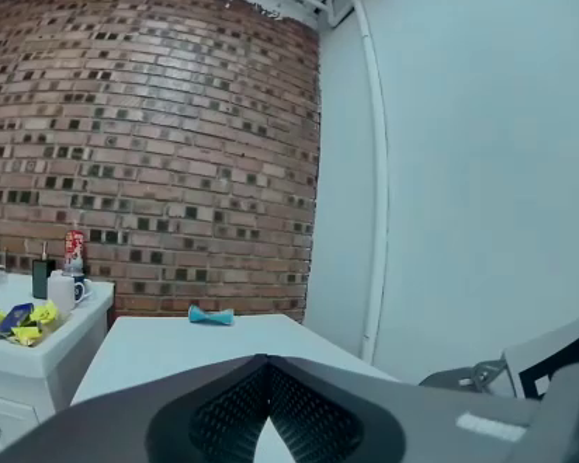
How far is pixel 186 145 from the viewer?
75.6 centimetres

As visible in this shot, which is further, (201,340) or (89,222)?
(89,222)

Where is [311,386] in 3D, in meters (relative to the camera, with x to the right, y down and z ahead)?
(0.009, 0.058, 0.068)

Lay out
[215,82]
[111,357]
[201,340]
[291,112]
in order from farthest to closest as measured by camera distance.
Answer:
[291,112]
[215,82]
[201,340]
[111,357]

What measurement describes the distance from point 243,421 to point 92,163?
932 mm

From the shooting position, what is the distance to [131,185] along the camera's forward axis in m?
0.653

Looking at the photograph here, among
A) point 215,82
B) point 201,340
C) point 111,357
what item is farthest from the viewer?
point 215,82

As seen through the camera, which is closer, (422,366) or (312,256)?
(422,366)

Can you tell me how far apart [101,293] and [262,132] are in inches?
35.95

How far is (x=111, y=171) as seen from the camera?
61.6cm

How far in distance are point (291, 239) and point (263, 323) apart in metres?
0.422

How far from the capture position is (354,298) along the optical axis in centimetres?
75.3

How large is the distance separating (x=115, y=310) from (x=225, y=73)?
111.8cm

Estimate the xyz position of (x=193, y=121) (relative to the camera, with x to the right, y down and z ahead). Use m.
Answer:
(-0.382, -0.461, 0.772)

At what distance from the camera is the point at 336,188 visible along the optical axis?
36.55 inches

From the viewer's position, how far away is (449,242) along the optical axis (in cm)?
51.3

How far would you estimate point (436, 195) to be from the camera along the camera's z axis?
55.8 centimetres

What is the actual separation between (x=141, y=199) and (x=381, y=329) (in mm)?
955

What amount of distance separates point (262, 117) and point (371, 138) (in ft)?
1.613

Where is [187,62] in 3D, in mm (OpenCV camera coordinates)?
(-433, -777, 761)

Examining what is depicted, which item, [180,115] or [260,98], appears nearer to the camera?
[180,115]

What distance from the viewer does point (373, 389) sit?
0.063m

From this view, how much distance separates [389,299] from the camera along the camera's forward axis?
24.88 inches
